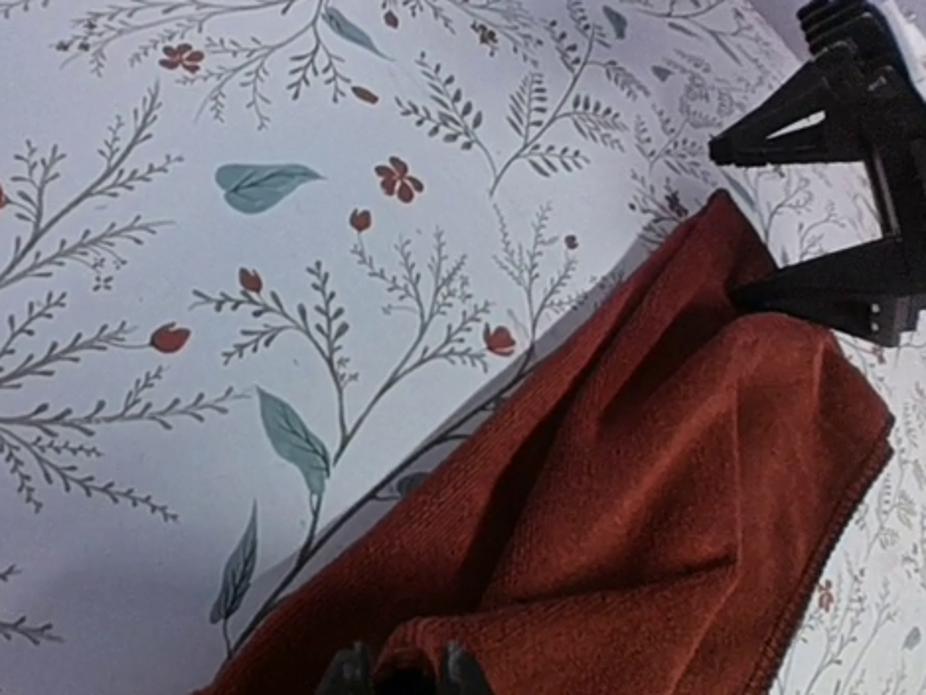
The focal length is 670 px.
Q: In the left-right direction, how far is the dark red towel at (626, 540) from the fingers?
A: I'd say 59 mm to the right.
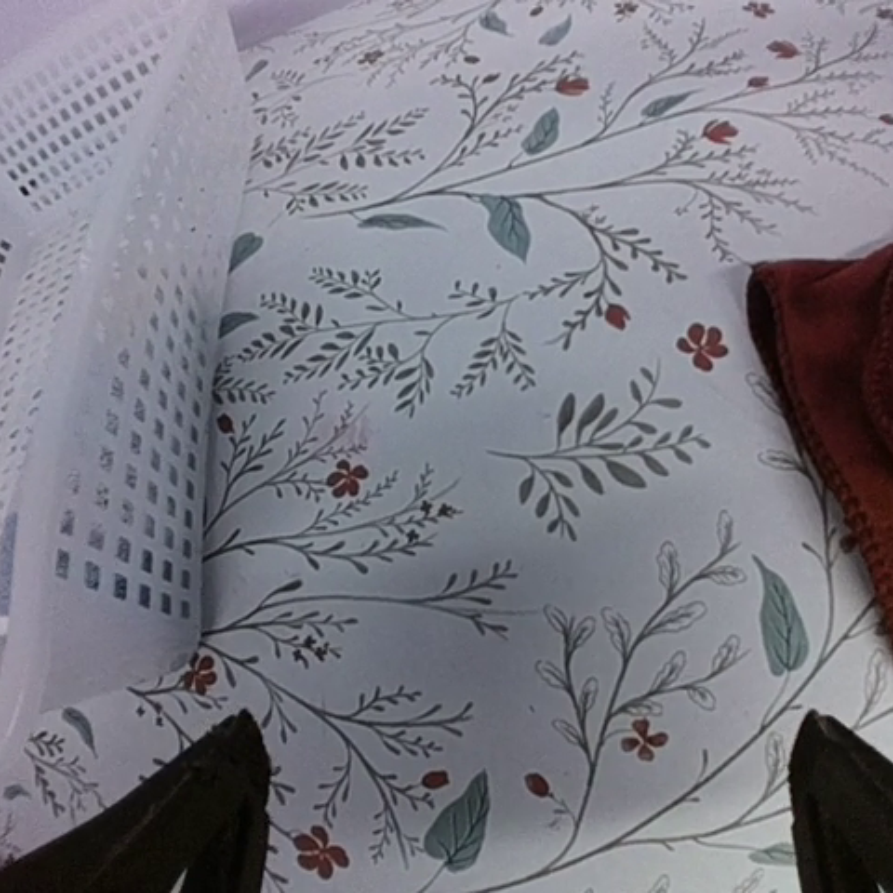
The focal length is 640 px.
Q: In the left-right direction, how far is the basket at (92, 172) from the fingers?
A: I'd say 267 mm to the left.
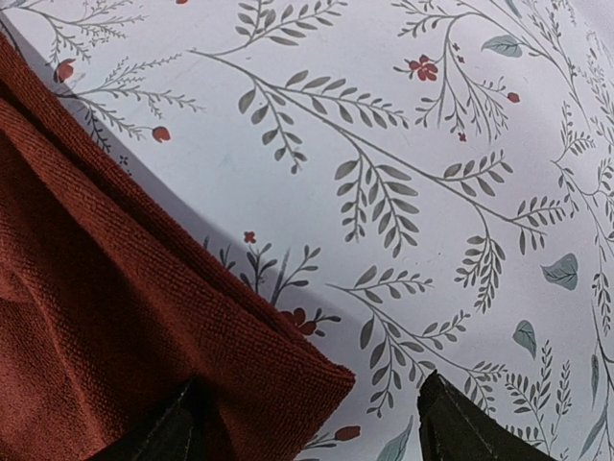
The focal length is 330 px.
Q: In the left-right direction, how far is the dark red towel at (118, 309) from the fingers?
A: I'd say 59 mm to the left.
